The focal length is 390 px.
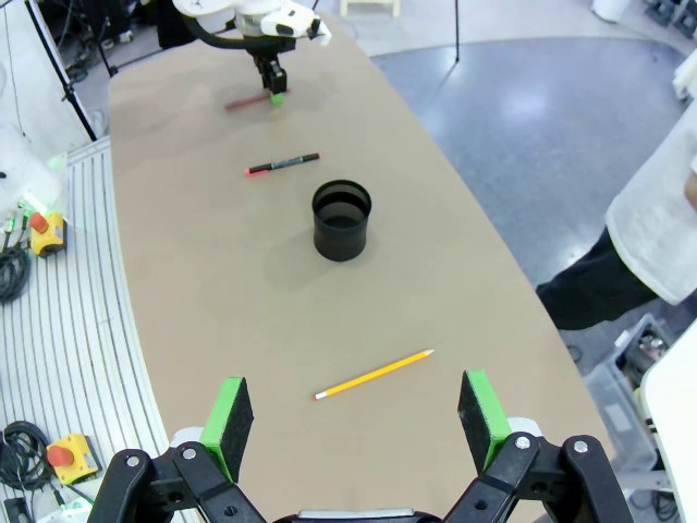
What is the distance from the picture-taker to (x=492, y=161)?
6.420 ft

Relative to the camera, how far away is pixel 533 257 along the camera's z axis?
1.716 meters

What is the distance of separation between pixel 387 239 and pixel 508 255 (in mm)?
206

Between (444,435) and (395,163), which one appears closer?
(444,435)

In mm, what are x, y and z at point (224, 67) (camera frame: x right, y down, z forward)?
(-285, -473, 798)

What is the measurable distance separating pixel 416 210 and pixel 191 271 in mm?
380

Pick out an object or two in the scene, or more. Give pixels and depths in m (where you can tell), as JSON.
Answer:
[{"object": "red pen", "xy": [245, 104], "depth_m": 0.744}, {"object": "black pen", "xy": [284, 163], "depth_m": 0.673}, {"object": "holder", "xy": [343, 221]}, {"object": "pencil", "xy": [373, 374], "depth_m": 0.530}]

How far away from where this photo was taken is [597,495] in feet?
0.222

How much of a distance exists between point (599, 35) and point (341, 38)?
3652 millimetres

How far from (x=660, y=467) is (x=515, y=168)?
1.676 metres

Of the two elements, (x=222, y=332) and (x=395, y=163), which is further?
(x=395, y=163)

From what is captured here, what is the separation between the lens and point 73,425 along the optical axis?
1.938 feet

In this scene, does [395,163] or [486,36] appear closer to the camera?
[395,163]

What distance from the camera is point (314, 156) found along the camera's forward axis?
2.240 feet

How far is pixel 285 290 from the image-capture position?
0.584m

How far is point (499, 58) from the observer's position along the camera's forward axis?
2400 millimetres

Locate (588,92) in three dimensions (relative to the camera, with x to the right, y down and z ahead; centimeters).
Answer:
(179.2, -134.4, 235.6)

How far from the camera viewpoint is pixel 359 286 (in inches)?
23.25
